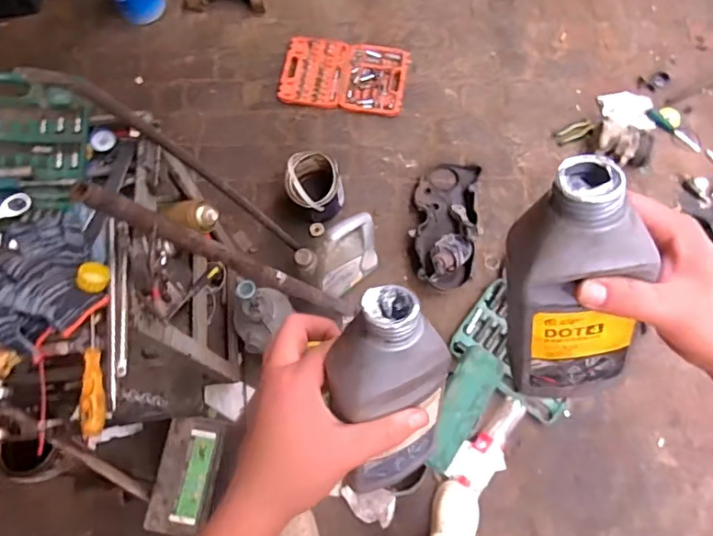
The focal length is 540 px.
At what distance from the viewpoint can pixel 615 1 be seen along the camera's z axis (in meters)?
1.655

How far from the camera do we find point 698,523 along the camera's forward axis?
132.0 centimetres

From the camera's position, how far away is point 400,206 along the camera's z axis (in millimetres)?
1537

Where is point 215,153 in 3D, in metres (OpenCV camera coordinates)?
(-0.419, -0.340, 1.603)

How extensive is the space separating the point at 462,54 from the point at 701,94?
724 millimetres

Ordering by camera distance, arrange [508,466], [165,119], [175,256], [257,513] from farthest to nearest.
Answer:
[165,119] → [508,466] → [175,256] → [257,513]

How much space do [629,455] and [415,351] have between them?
1.305 meters

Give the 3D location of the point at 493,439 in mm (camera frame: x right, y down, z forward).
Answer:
(335, 413, 1347)

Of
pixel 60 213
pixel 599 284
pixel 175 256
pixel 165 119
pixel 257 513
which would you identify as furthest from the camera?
pixel 165 119

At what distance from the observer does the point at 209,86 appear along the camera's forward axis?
165.0 centimetres

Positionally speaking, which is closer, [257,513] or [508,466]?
[257,513]

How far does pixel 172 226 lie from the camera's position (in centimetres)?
79.5

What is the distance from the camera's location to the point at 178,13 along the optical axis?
1708 millimetres

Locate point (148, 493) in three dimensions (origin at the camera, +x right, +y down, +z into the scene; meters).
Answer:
(-0.454, 0.488, 1.233)

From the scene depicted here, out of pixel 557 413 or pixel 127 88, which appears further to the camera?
pixel 127 88

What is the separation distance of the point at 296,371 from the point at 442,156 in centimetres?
131.8

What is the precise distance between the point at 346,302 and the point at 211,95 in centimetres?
78.3

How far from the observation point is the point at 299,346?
39.4cm

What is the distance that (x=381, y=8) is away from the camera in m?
1.683

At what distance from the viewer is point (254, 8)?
5.408 feet

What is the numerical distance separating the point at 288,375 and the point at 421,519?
1137 millimetres

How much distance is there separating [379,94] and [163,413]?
1048 mm

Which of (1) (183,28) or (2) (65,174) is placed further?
(1) (183,28)
